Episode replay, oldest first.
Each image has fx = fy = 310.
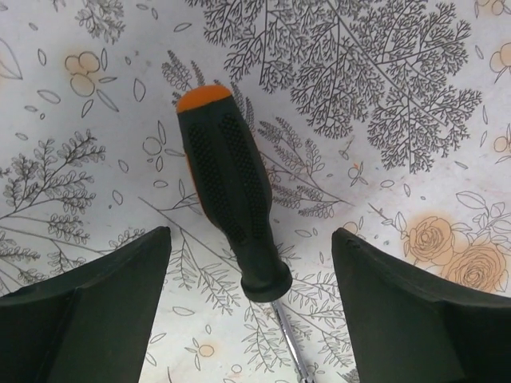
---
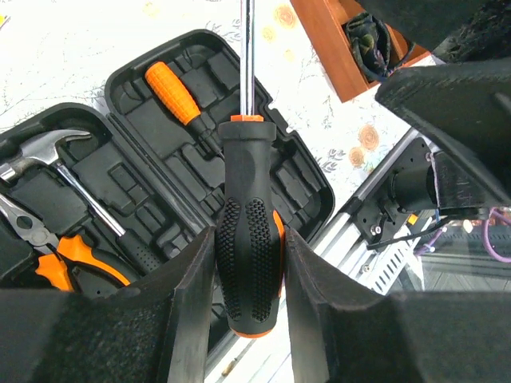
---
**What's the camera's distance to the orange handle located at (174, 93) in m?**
About 0.296 m from the camera.

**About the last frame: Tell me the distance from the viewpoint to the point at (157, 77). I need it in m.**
It's about 0.293 m away.

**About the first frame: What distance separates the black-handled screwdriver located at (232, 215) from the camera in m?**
Somewhere near 0.123 m.

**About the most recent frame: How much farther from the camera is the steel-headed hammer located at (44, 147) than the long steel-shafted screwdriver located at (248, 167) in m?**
Around 0.125 m deeper.

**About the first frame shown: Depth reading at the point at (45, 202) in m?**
Around 0.138 m.

